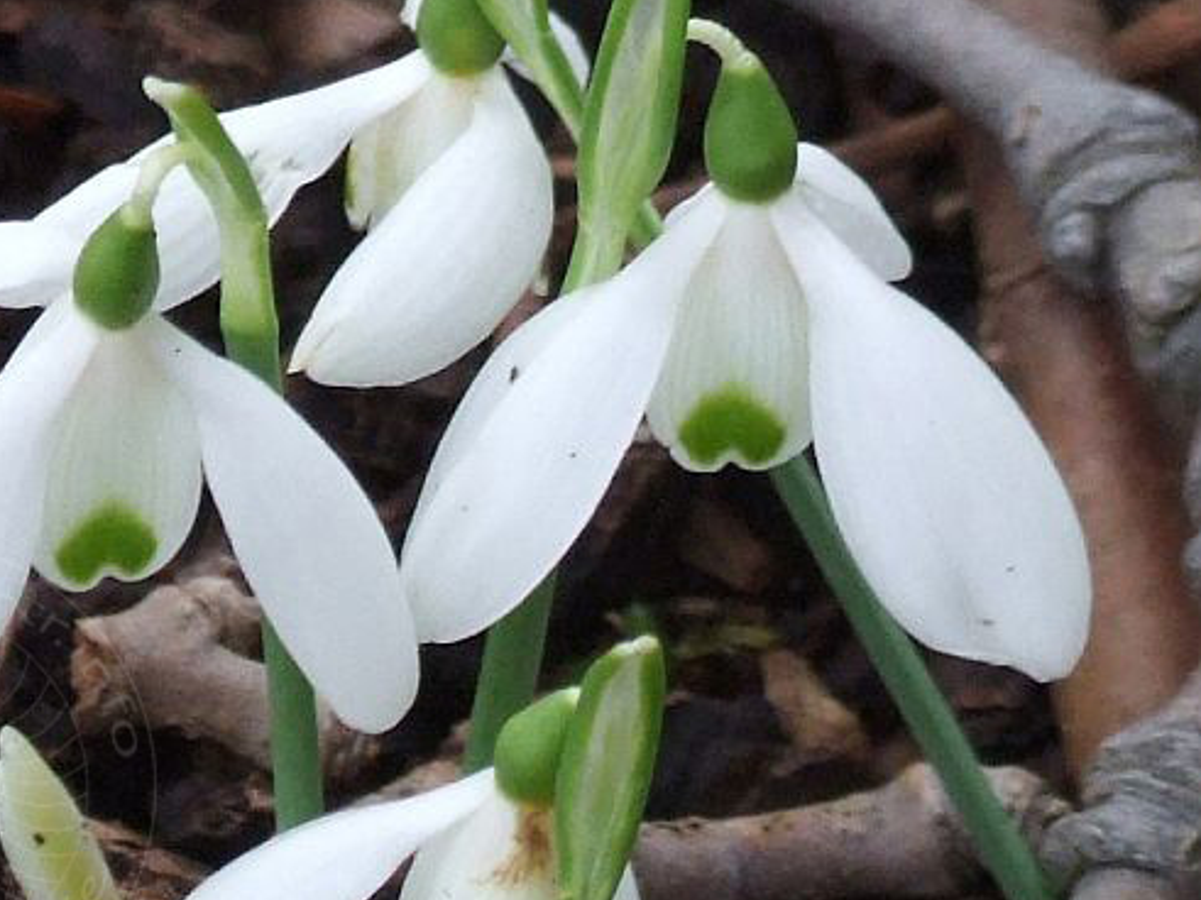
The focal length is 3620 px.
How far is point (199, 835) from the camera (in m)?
0.273
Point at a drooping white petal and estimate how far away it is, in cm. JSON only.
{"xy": [935, 470], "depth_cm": 19.2}
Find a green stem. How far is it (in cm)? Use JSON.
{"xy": [947, 759], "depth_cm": 24.6}
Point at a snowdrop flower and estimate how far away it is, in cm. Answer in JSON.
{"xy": [757, 397], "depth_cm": 20.1}
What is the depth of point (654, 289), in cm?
19.5
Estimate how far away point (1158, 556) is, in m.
0.283
